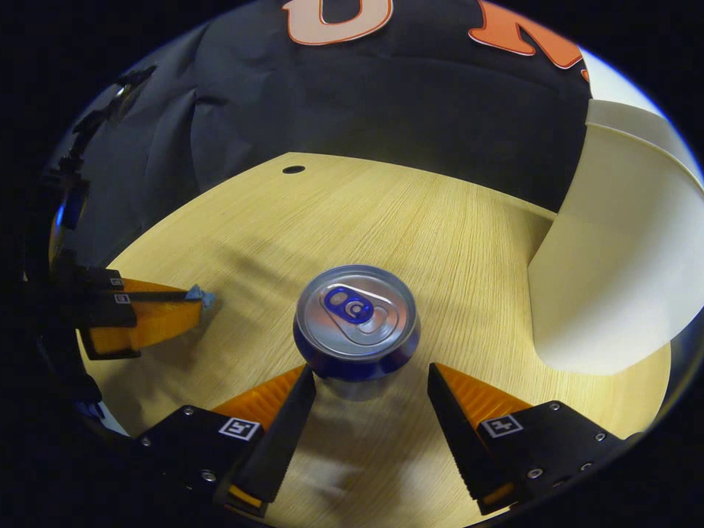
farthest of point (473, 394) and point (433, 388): Point (433, 388)
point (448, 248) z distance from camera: 28 cm
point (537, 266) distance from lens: 21 cm
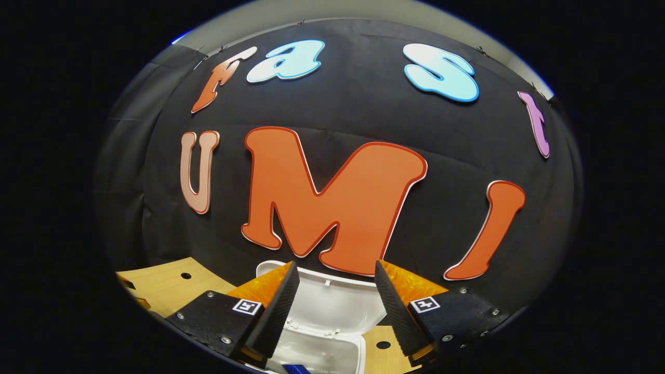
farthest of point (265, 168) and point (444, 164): Point (265, 168)
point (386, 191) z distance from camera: 26 cm
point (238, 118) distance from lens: 30 cm
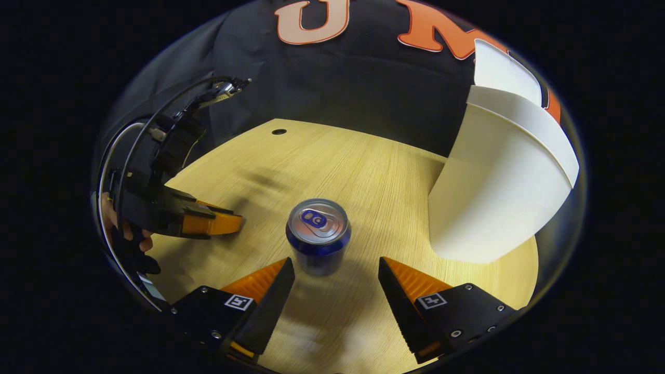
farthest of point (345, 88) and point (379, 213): Point (345, 88)
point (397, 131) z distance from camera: 48 cm
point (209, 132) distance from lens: 45 cm
